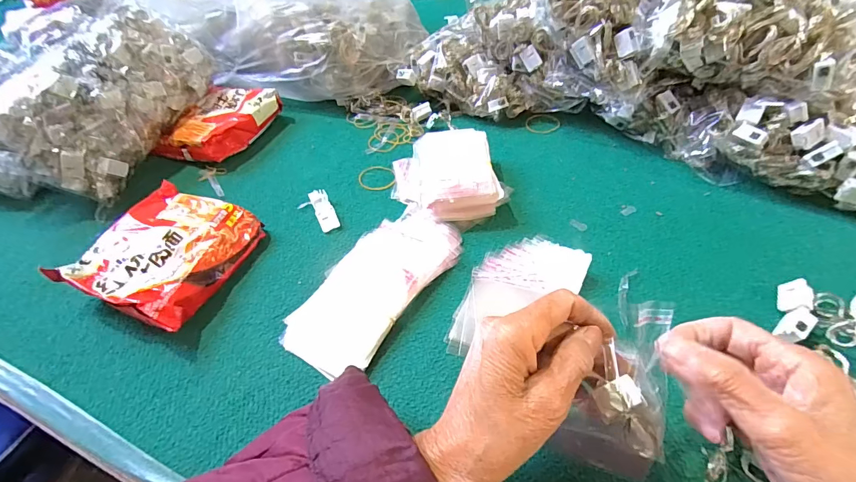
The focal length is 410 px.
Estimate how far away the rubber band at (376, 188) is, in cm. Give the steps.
Edge pixels: (357, 179), (393, 179)
Real span ~ 4.4 cm
Span in the image = 393 - 357 = 36 px
Distance = focal length * real span / span in the image = 410 * 4.4 / 36 = 50.1 cm
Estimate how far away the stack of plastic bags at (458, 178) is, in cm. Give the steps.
Edge pixels: (392, 192), (509, 192)
Real span ~ 12.8 cm
Span in the image = 509 - 392 = 117 px
Distance = focal length * real span / span in the image = 410 * 12.8 / 117 = 44.9 cm
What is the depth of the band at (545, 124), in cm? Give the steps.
Edge pixels: (524, 124), (561, 124)
Real span ~ 4.8 cm
Span in the image = 561 - 524 = 37 px
Distance = focal length * real span / span in the image = 410 * 4.8 / 37 = 53.2 cm
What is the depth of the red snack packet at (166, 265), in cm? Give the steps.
Edge pixels: (39, 269), (265, 234)
Real span ~ 22.3 cm
Span in the image = sqrt((265 - 39)**2 + (269 - 234)**2) = 229 px
Distance = focal length * real span / span in the image = 410 * 22.3 / 229 = 39.9 cm
